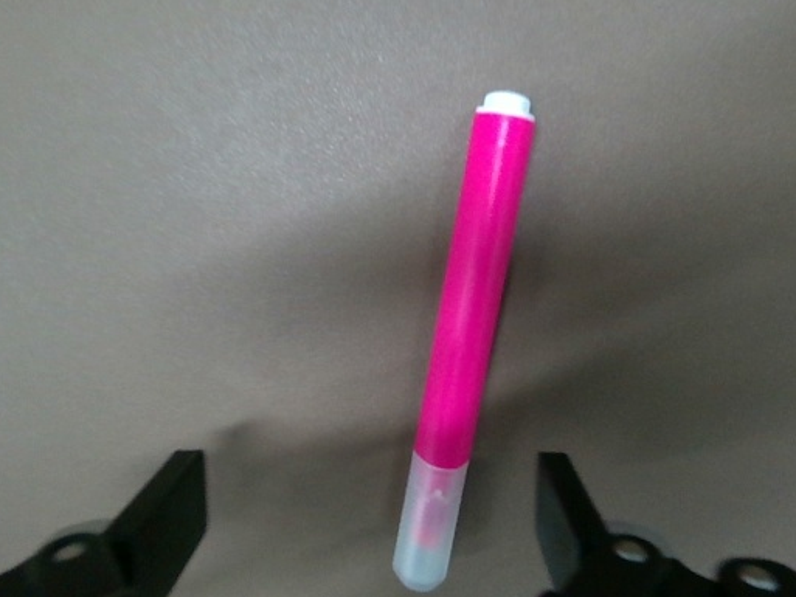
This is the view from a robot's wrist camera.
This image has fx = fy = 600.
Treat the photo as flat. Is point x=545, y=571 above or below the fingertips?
below

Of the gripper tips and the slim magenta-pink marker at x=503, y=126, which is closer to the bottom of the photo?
the gripper tips

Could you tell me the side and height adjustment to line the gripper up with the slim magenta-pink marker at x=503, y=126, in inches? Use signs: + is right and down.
[+1.2, -3.6]

